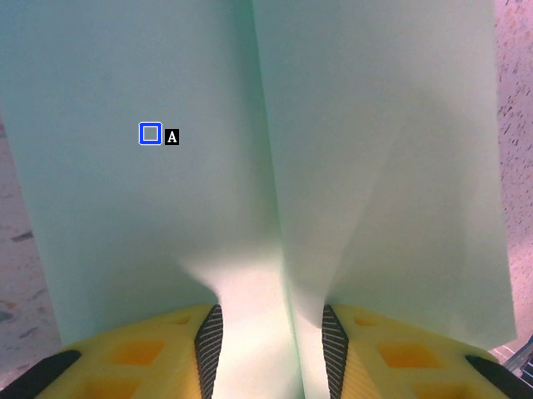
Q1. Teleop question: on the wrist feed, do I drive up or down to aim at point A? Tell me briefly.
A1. Per the wrist feed, pointing the jaws at point A needs a move up.

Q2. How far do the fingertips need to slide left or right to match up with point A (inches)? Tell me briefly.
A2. To be in line with point A, the fingertips should slide 0.9 in left.

